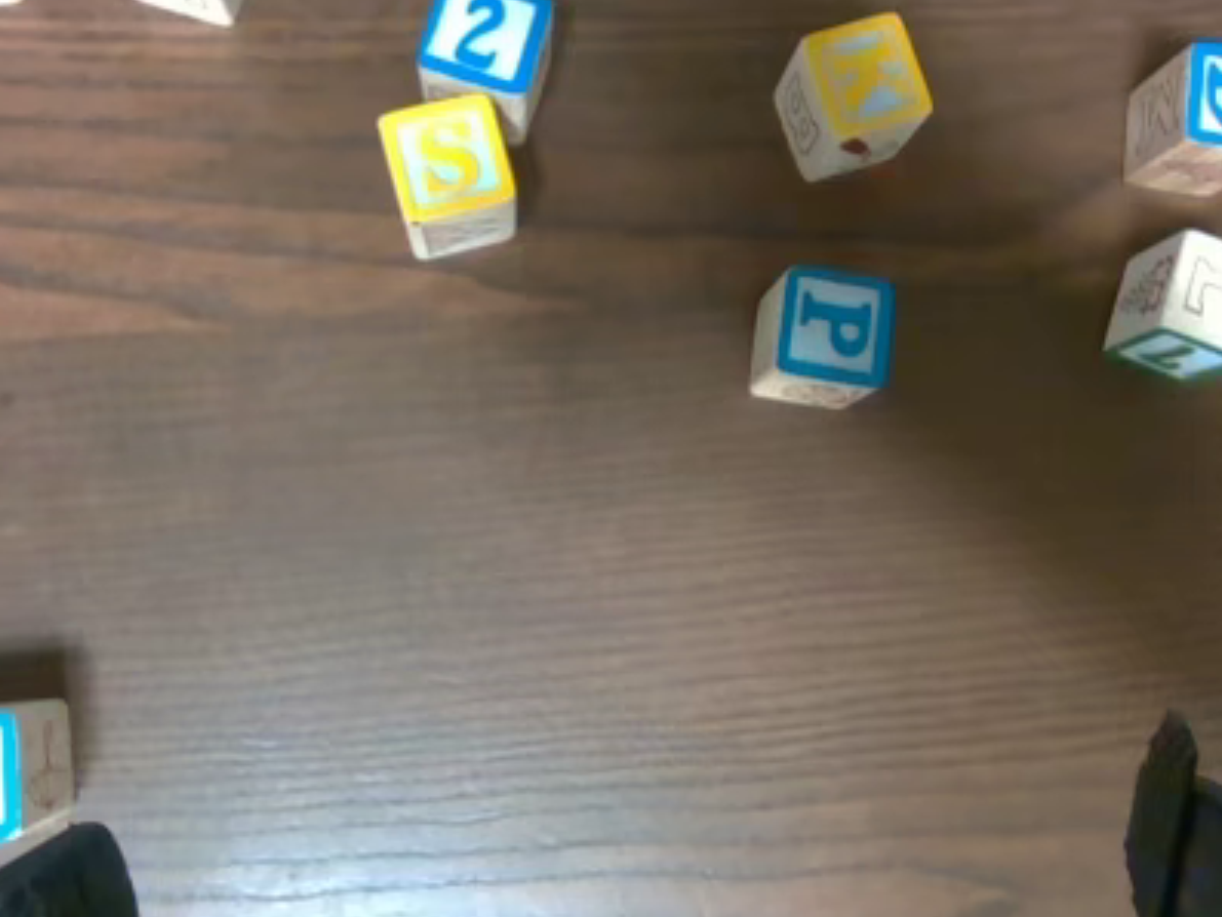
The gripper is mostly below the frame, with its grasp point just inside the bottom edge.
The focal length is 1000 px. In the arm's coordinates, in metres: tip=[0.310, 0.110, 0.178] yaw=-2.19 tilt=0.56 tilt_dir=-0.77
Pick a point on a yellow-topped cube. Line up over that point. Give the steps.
Yellow-topped cube: pixel (444, 136)
Where the gripper would land: (554, 740)
Error right in the picture ≈ -0.031 m
Error up in the picture ≈ 0.154 m
Picture right, in the arm's axes = (cos(yaw), sin(yaw)) = (cos(-2.19), sin(-2.19)) = (-0.580, -0.814)
Picture up, in the arm's axes = (-sin(yaw), cos(yaw)) = (0.814, -0.580)
Move = error right × picture right + error up × picture up = -0.031 × (-0.580, -0.814) + 0.154 × (0.814, -0.580) = (0.143, -0.064) m
New position = tip + move = (0.310, 0.110) + (0.143, -0.064) = (0.453, 0.046) m
Distance to move = √(0.143² + (-0.064)²) = 0.157 m
Lined up before moving (within 0.02 m)? 0.157 ≥ 0.02, so no
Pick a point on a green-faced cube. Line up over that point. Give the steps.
Green-faced cube: pixel (1195, 293)
Where the gripper would land: (554, 740)
Error right in the picture ≈ 0.176 m
Error up in the picture ≈ 0.124 m
Picture right, in the arm's axes = (cos(yaw), sin(yaw)) = (cos(-2.19), sin(-2.19)) = (-0.580, -0.814)
Picture up, in the arm's axes = (-sin(yaw), cos(yaw)) = (0.814, -0.580)
Move = error right × picture right + error up × picture up = 0.176 × (-0.580, -0.814) + 0.124 × (0.814, -0.580) = (-0.001, -0.215) m
New position = tip + move = (0.310, 0.110) + (-0.001, -0.215) = (0.309, -0.105) m
Distance to move = √((-0.001)² + (-0.215)²) = 0.215 m
Lined up before moving (within 0.02 m)? 0.215 ≥ 0.02, so no
